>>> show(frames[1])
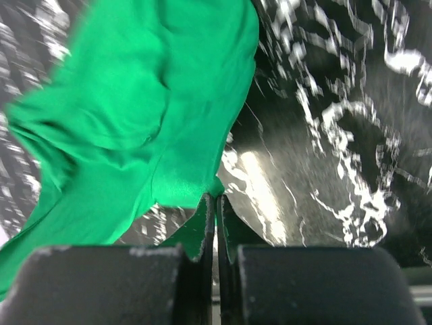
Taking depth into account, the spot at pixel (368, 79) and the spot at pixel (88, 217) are 46 cm apart.
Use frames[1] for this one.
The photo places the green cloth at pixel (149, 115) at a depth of 37 cm.
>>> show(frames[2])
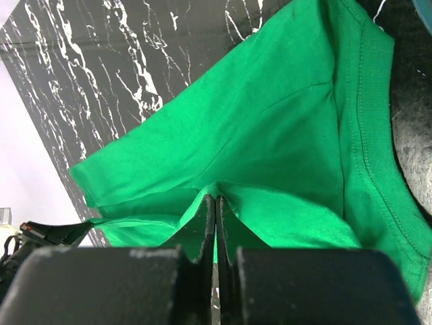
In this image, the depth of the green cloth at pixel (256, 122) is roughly 23 cm.
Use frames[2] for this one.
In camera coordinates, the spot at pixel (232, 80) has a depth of 23 cm.
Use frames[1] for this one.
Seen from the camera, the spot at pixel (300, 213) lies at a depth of 35 cm.
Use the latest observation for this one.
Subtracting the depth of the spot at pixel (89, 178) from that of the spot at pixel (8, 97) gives 11 cm.
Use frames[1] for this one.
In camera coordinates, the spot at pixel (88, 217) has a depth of 45 cm.
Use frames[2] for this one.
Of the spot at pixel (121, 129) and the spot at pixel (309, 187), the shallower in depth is the spot at pixel (309, 187).
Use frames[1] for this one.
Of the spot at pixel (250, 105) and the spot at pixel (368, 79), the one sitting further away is the spot at pixel (250, 105).
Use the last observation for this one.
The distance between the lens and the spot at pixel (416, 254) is 19 cm.
